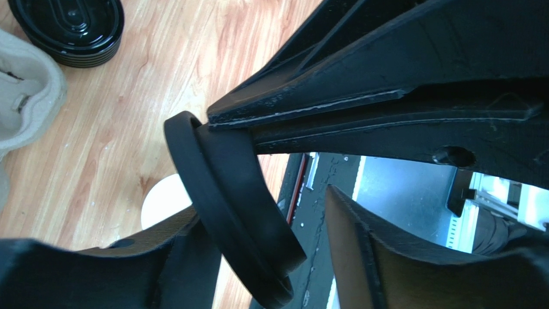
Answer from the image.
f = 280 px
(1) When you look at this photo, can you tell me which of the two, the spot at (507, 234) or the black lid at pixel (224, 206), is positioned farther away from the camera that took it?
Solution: spot at (507, 234)
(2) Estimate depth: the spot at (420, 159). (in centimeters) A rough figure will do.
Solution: 8
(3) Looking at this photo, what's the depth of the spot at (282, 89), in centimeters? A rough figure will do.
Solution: 9
